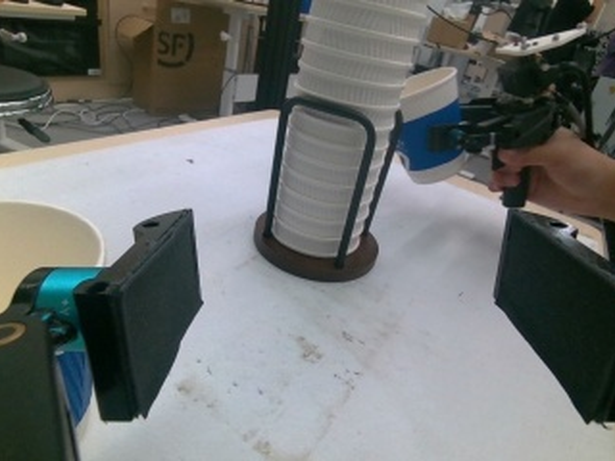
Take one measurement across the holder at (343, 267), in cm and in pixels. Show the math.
Physical span ≈ 12.7 cm
Edge pixels: (309, 277), (342, 105)
Apparent span = sqrt((342 - 309)^2 + (277 - 105)^2) = 175 px
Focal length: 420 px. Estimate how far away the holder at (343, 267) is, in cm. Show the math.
Depth = focal length * physical span / apparent span = 420 * 12.7 / 175 = 30.5 cm
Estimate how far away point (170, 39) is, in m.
2.358
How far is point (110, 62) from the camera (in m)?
2.529
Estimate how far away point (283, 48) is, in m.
1.383
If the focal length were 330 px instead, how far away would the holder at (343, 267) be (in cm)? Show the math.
Depth = focal length * physical span / apparent span = 330 * 12.7 / 175 = 23.9 cm
